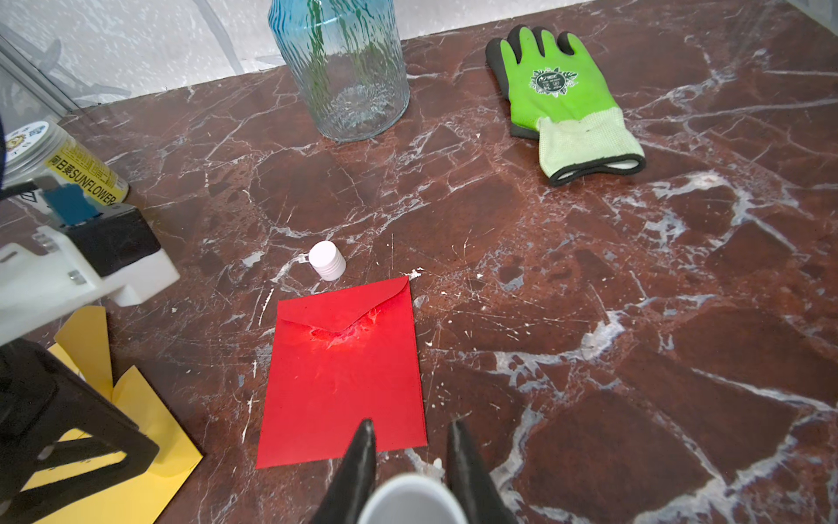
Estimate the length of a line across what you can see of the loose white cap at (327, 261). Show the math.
Actual size ≈ 3.2 cm
Edge pixels: (315, 244), (339, 277)
Apparent size = √((339 − 315)² + (277 − 244)²) = 41 px
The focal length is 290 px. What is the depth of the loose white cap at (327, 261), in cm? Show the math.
Depth = focal length × actual size / apparent size = 290 × 3.2 / 41 = 22.6 cm
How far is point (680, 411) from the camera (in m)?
0.161
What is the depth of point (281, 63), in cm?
52.4
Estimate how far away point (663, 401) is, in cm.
16.4
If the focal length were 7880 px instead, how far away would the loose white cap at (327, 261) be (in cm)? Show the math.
Depth = focal length × actual size / apparent size = 7880 × 3.2 / 41 = 615.0 cm
